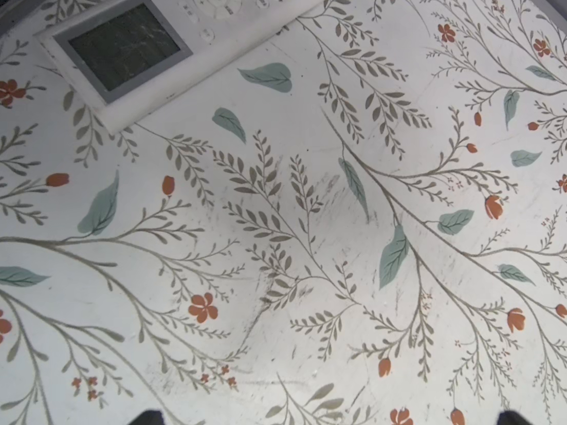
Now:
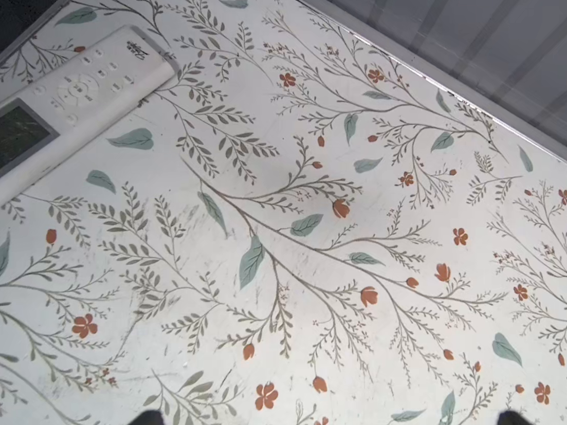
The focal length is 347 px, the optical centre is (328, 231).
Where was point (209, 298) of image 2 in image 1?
[345, 294]
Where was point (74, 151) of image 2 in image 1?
[202, 78]
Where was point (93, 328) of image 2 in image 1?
[212, 312]
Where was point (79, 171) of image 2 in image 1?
[205, 106]
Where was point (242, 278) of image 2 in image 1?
[382, 276]
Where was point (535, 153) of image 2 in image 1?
out of view
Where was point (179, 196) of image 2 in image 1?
[318, 159]
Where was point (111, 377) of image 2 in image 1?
[231, 377]
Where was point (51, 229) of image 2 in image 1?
[169, 177]
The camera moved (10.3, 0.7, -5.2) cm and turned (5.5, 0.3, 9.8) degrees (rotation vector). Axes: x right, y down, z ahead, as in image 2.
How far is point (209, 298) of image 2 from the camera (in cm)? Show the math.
In image 1: (345, 294)
Lens distortion: small
Corrected for the turn = (345, 294) rotated by (-5.5, -0.3, -9.8) degrees = (357, 325)
Parallax in x = 357 - 209 = 148 px
Pixels from centre = 357 - 328 = 29 px
Depth = (focal length · move right - pixels from centre · move ahead) / parallax = (347 · 10.3 - 29 · (-5.2)) / 148 = (3574.1 - (-150.8)) / 148 = 3724.9 / 148 = 25.2 cm
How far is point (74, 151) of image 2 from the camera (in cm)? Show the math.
In image 1: (202, 78)
Lens distortion: small, but non-square pixels can throw off triangulation
Estimated depth ≈ 25.3 cm
